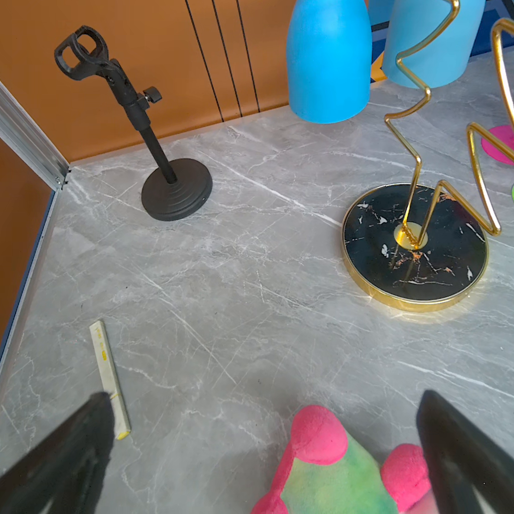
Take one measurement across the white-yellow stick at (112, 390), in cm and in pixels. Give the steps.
Actual span ≈ 12.9 cm
Edge pixels: (95, 322), (124, 437)
Span in the image = √((124 - 95)² + (437 - 322)²) = 119 px
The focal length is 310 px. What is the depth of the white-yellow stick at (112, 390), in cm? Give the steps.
Depth = focal length · actual span / span in the image = 310 · 12.9 / 119 = 33.6 cm
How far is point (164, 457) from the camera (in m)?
0.296
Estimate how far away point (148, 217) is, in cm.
47.3
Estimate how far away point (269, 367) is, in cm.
32.3
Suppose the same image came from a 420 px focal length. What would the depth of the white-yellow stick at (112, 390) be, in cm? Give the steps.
Depth = focal length · actual span / span in the image = 420 · 12.9 / 119 = 45.5 cm
